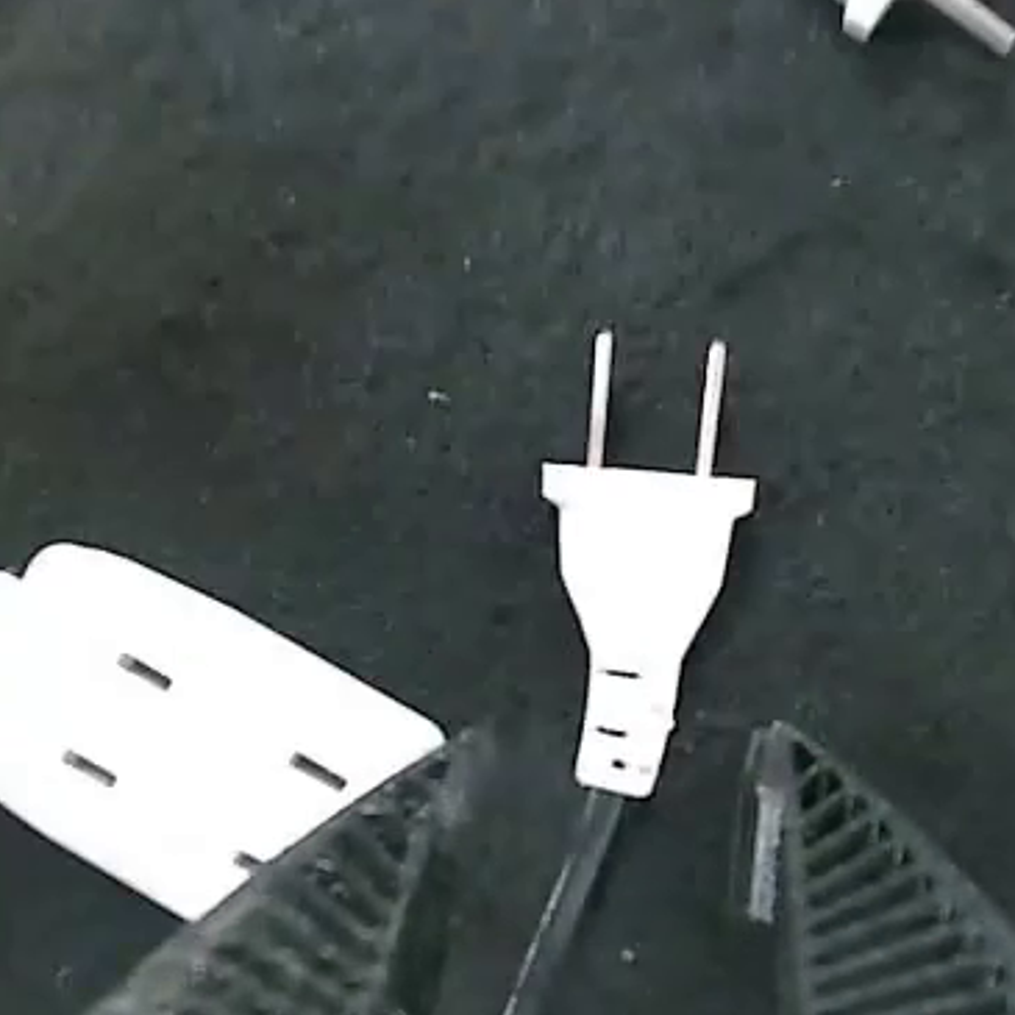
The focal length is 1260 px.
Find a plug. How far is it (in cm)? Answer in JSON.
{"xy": [649, 560], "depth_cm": 14.6}
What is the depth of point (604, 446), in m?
0.152
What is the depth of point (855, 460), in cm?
15.2
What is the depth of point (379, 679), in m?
0.151
